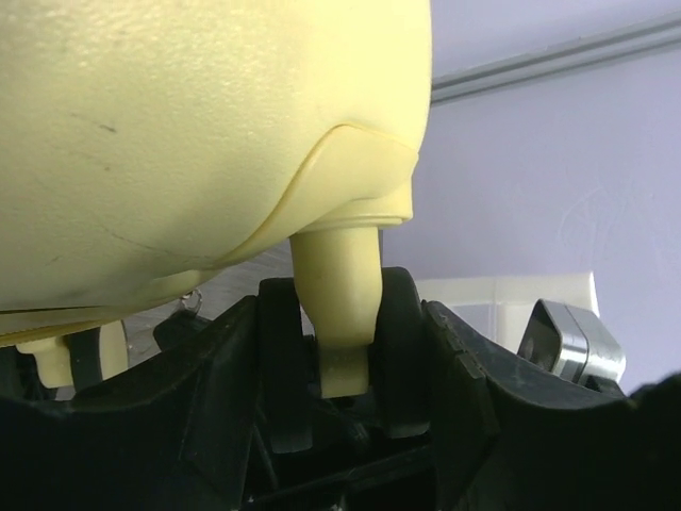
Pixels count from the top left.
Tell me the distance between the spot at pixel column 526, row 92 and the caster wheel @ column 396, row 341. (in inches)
~24.3 in
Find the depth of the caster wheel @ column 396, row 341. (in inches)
Depth: 4.7 in.
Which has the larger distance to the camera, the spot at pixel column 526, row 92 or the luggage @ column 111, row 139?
The spot at pixel column 526, row 92 is the farther one.
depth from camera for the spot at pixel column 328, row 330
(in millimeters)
124 mm or so.
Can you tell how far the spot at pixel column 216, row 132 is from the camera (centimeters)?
7.5 cm or so.
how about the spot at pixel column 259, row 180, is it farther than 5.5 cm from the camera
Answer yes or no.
yes
